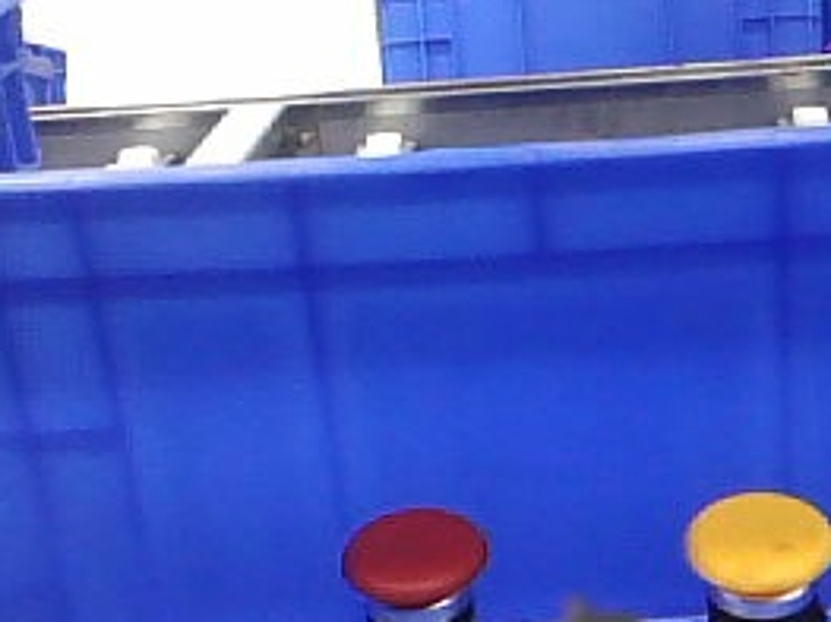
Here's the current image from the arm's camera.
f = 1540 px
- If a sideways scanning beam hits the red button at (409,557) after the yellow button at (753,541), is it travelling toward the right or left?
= left
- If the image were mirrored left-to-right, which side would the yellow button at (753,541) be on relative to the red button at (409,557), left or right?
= left
